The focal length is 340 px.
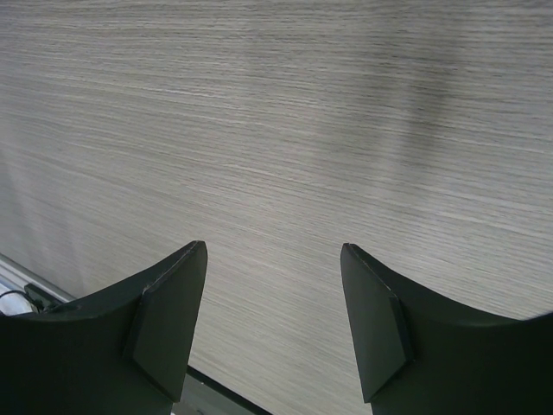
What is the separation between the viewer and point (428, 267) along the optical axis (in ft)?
0.73

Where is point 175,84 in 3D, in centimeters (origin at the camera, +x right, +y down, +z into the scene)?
(-8.0, -9.7, 26.5)

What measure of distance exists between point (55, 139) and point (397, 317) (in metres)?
0.42

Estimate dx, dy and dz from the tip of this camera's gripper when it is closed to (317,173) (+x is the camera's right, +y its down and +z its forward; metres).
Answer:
(0.030, -0.041, 0.085)

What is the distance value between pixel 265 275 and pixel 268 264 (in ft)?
0.04

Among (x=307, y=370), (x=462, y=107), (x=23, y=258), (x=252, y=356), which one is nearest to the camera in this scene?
(x=462, y=107)

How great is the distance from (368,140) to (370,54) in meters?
0.05

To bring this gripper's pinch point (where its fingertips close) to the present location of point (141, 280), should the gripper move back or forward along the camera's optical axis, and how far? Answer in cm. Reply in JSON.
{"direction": "back", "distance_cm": 5.4}

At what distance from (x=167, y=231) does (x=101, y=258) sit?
150 millimetres

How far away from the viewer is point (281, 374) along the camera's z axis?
34.0 cm

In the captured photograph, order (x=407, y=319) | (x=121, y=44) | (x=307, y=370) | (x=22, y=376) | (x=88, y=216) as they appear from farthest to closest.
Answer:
1. (x=88, y=216)
2. (x=307, y=370)
3. (x=121, y=44)
4. (x=407, y=319)
5. (x=22, y=376)

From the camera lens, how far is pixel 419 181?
0.667ft

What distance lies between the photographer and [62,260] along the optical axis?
48.9cm

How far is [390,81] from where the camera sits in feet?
0.62

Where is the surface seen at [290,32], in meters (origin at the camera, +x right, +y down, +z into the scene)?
(0.008, -0.108, 0.207)

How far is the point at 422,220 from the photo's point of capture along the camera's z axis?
211 mm

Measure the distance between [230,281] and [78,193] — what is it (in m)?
0.22

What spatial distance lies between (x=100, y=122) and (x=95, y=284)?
0.820ft

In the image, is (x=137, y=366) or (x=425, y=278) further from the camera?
(x=425, y=278)

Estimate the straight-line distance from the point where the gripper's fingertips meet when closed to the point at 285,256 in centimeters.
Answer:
13.0

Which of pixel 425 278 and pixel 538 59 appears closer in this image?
pixel 538 59

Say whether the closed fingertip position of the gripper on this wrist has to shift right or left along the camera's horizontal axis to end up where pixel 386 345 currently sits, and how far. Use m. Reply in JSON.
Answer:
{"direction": "right", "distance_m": 0.031}

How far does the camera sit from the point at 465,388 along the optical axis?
2.23 inches

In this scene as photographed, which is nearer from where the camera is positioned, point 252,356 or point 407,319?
point 407,319

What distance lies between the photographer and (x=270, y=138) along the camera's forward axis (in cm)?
24.2

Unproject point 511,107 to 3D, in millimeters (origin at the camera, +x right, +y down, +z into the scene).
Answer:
(117, -50, 168)

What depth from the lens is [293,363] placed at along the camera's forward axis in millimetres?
324
